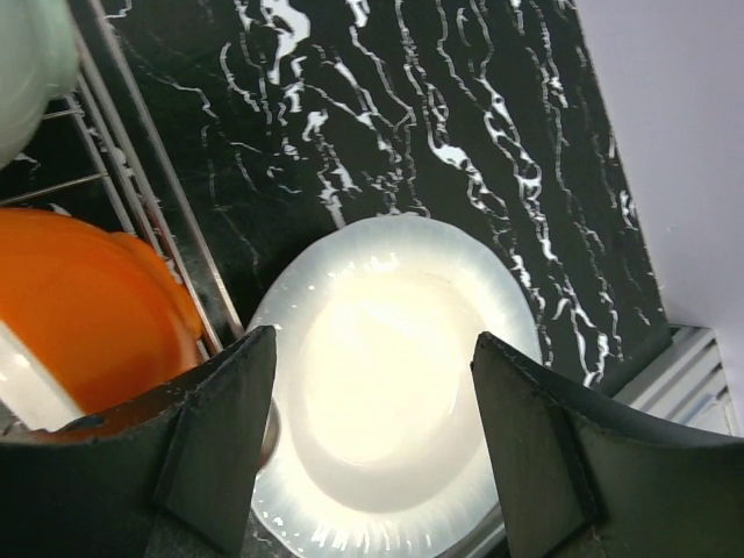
Prompt: does the orange-outside white bowl located at column 81, row 302 fall within 10 cm of gripper tips
[A] Yes
[B] No
Response: A

Prompt: How far is the white plate located at column 395, row 385 in front of your fingers, counting only the direction they point?
[A] 1.4 cm
[B] 6.1 cm
[C] 2.9 cm
Response: B

Prompt: what's the side-to-side gap from the fingers to the white plate located at column 395, row 385
In cm, please.
Response: Right by 1.5 cm.

